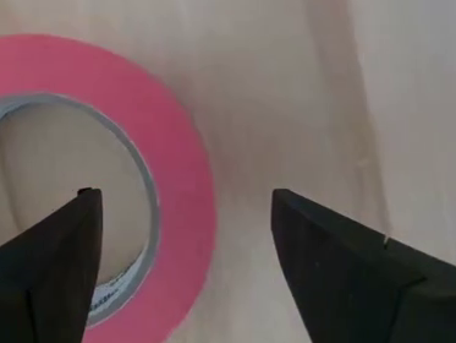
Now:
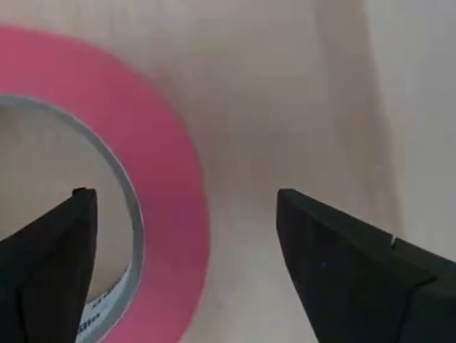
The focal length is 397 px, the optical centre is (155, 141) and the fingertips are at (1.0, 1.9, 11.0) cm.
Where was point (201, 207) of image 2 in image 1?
[210, 195]
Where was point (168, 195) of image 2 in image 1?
[181, 182]
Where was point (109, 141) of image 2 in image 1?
[131, 135]
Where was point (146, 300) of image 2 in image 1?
[158, 277]
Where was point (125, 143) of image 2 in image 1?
[144, 137]
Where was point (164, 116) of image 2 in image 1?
[179, 114]
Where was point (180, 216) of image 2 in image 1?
[191, 202]
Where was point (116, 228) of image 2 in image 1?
[134, 209]
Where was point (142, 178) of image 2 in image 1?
[159, 167]
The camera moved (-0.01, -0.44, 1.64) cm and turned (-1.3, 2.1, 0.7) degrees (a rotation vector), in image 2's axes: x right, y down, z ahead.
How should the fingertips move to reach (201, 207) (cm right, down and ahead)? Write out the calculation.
Same point in image 1: (210, 195)
Lens distortion: small
Without the rotation = (210, 195) rotated by (1.3, -2.1, -0.7) degrees = (196, 185)
Shift in y = 185 - 207 = -22 px
Pixels from centre = 185 - 141 = 44 px
Depth = (focal length * move down - pixels from centre * move ahead) / shift = (397 * (-0.44) - 44 * 1.64) / (-22) = (-174.68 - 72.16) / (-22) = -246.84 / (-22) = 11.2 cm
Right of the camera = (x - centre x) * depth / focal length = (201 - 155) * 11.2 / 397 = 1.3 cm
Down from the camera = (y - centre y) * depth / focal length = (207 - 141) * 11.2 / 397 = 1.9 cm
Offset = (right, down, depth) - fingertips = (1.3, 1.9, 11.2) - (1.0, 1.9, 11.0) = (0.3, 0.0, 0.2) cm
Would the fingertips close on that exact spot? yes
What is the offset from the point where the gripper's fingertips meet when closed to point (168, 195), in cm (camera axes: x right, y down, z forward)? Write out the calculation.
Same point in image 1: (181, 182)
Lens distortion: small
Without the rotation = (181, 182) rotated by (1.3, -2.1, -0.7) degrees = (167, 173)
Shift in y = 173 - 195 = -22 px
Pixels from centre = 173 - 141 = 32 px
Depth = (focal length * move down - pixels from centre * move ahead) / shift = (397 * (-0.44) - 32 * 1.64) / (-22) = (-174.68 - 52.48) / (-22) = -227.16 / (-22) = 10.3 cm
Right of the camera = (x - centre x) * depth / focal length = (168 - 155) * 10.3 / 397 = 0.3 cm
Down from the camera = (y - centre y) * depth / focal length = (195 - 141) * 10.3 / 397 = 1.4 cm
Offset = (right, down, depth) - fingertips = (0.3, 1.4, 10.3) - (1.0, 1.9, 11.0) = (-0.7, -0.5, -0.7) cm
Would the fingertips close on that exact spot? yes
